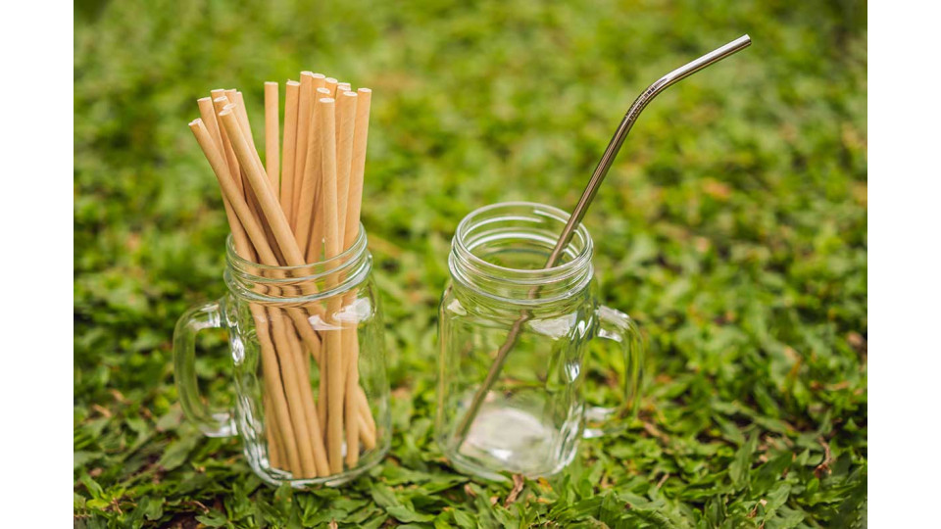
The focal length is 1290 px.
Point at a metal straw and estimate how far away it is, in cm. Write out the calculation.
Pixel: (587, 202)
Opposite edges: (455, 434), (746, 34)
Size in pixels = sqrt((746 - 455)^2 + (434 - 34)^2) = 495 px
Physical size ≈ 22.9 cm
Distance from the camera = focal length * physical size / size in pixels = 1290 * 22.9 / 495 = 59.7 cm
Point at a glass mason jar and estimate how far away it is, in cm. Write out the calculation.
Pixel: (525, 345)
Opposite edges: (521, 472), (523, 204)
Size in pixels = sqrt((523 - 521)^2 + (472 - 204)^2) = 268 px
Physical size ≈ 14.0 cm
Distance from the camera = focal length * physical size / size in pixels = 1290 * 14.0 / 268 = 67.4 cm
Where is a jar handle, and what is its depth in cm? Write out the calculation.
Pixel: (189, 369)
Opposite edges: (190, 309), (207, 435)
Size in pixels = sqrt((207 - 190)^2 + (435 - 309)^2) = 127 px
Physical size ≈ 6.4 cm
Distance from the camera = focal length * physical size / size in pixels = 1290 * 6.4 / 127 = 65.0 cm
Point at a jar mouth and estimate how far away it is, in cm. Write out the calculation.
Pixel: (298, 275)
Opposite edges: (226, 280), (371, 266)
Size in pixels = sqrt((371 - 226)^2 + (280 - 266)^2) = 146 px
Physical size ≈ 6.8 cm
Distance from the camera = focal length * physical size / size in pixels = 1290 * 6.8 / 146 = 60.1 cm
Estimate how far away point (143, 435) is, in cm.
70.5
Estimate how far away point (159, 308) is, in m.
0.785
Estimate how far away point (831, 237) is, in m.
0.852
